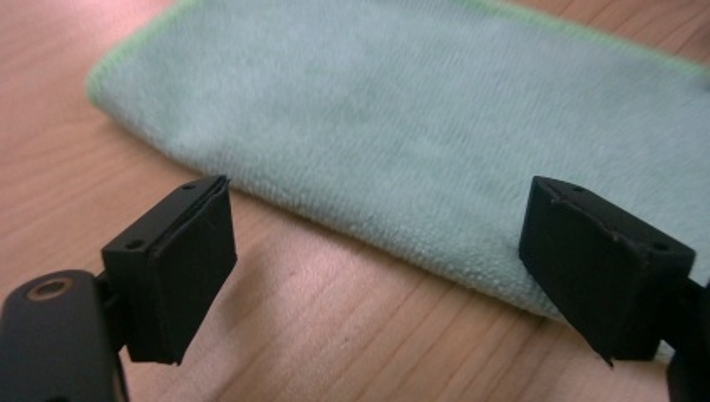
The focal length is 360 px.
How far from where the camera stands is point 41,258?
0.369ft

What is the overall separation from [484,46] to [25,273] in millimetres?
180

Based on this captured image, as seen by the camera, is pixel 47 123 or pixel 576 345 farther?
pixel 47 123

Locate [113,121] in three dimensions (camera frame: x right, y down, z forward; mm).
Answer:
(-92, -30, 137)

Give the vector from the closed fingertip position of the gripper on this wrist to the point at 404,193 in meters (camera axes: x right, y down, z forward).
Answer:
(0.006, -0.004, 0.005)

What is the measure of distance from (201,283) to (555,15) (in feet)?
0.618

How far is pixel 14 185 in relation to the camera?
12.4 cm

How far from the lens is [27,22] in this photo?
16.1 cm

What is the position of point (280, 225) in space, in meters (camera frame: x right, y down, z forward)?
(-0.024, 0.008, 0.119)

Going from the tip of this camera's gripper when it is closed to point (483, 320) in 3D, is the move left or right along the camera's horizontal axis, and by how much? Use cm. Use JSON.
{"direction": "right", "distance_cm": 2.7}

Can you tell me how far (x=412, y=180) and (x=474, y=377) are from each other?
6.1 cm

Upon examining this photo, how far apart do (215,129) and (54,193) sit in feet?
0.191

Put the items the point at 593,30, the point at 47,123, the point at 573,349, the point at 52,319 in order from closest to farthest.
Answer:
the point at 52,319 → the point at 573,349 → the point at 47,123 → the point at 593,30

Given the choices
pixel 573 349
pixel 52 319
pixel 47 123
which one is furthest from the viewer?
pixel 47 123

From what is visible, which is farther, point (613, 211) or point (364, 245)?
point (364, 245)

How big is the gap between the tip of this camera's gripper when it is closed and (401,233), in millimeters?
9

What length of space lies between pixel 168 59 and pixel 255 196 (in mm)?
65

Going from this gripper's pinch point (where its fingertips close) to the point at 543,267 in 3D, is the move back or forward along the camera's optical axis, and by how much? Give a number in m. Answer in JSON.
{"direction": "back", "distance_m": 0.024}

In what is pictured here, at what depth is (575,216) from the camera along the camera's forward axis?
0.077 m

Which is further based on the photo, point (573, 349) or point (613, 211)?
point (573, 349)

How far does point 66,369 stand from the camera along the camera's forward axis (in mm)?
48

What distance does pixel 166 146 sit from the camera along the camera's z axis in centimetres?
12.5

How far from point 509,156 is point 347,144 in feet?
0.178

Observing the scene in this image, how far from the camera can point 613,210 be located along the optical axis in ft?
0.247

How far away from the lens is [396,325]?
0.105 meters

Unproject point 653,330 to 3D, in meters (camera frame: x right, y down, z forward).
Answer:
(0.055, 0.024, 0.066)

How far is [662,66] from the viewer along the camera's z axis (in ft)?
0.480
